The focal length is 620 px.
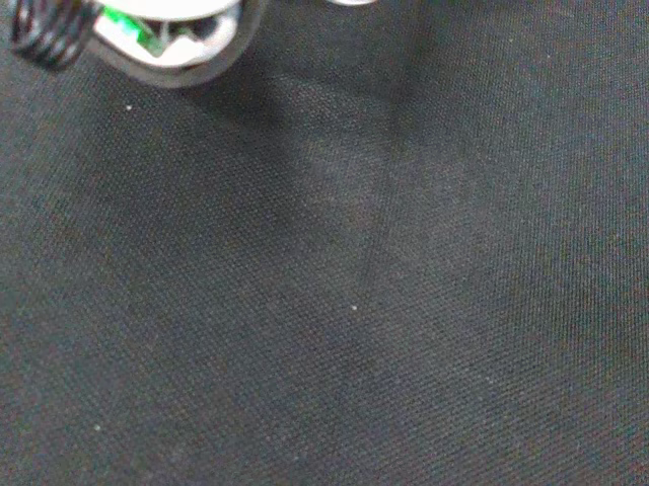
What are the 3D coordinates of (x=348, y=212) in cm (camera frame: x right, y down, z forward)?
(0.4, -0.6, 11.7)

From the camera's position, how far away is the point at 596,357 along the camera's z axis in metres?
0.11

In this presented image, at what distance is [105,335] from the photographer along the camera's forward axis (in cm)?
9.9

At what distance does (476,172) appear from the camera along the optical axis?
12.7 centimetres

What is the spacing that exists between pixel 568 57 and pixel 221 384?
0.11 meters

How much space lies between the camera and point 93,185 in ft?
0.36

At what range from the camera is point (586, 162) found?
134mm

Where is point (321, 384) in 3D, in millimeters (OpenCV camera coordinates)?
(-1, 23, 102)

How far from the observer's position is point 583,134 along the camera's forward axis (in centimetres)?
13.7

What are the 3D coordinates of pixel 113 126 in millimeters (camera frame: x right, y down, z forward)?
(-39, -22, 114)

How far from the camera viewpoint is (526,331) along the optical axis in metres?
0.11

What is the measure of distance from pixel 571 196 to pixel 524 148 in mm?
14

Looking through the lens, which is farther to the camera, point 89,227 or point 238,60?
point 238,60

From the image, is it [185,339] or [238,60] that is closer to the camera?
[185,339]

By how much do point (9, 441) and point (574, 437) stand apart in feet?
0.29

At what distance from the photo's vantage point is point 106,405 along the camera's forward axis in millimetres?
94

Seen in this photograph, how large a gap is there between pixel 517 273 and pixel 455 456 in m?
0.04

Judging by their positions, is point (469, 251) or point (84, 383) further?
point (469, 251)

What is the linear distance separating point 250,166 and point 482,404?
0.196 ft

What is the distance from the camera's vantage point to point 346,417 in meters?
0.10

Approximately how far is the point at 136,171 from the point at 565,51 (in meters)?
0.10
